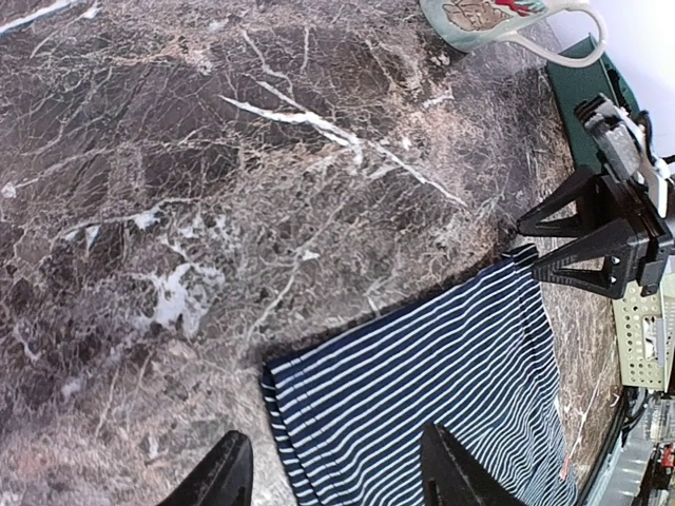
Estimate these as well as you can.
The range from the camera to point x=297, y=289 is 0.164 metres.
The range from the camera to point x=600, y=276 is 0.223 metres.
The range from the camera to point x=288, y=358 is 0.154 metres.
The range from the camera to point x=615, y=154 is 0.162 metres.
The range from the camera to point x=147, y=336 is 0.127 metres.
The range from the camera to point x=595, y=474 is 0.358 metres.
